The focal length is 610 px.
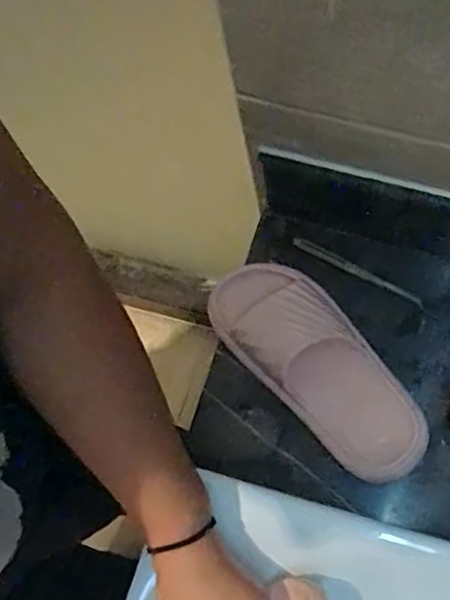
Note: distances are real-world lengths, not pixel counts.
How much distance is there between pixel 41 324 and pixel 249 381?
293 millimetres

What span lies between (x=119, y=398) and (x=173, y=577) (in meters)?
0.13

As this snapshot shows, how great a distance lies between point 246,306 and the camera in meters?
0.62

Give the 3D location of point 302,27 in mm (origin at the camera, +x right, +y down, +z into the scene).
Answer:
(63, -206, 489)

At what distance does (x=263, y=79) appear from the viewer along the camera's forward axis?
0.54 metres

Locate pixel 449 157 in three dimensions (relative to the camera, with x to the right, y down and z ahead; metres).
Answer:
(0.204, -0.128, 0.543)

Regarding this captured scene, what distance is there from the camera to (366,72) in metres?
0.50

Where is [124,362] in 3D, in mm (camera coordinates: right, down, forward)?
(-64, 43, 420)

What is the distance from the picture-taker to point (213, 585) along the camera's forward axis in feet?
1.35

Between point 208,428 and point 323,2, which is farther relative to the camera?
point 208,428

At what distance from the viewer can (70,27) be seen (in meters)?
0.65

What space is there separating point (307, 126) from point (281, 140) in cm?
3.4

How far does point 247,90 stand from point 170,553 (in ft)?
1.27

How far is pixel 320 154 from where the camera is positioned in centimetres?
59.8

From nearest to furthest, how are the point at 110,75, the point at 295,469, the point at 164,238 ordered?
the point at 295,469
the point at 110,75
the point at 164,238

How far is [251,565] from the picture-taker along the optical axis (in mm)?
465

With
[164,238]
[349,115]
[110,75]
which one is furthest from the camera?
[164,238]

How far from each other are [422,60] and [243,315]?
276mm

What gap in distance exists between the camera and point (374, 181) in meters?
0.60

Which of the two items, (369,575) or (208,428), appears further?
(208,428)

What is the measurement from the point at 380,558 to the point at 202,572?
5.98 inches

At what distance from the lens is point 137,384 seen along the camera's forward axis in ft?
1.39

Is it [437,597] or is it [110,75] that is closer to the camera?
[437,597]
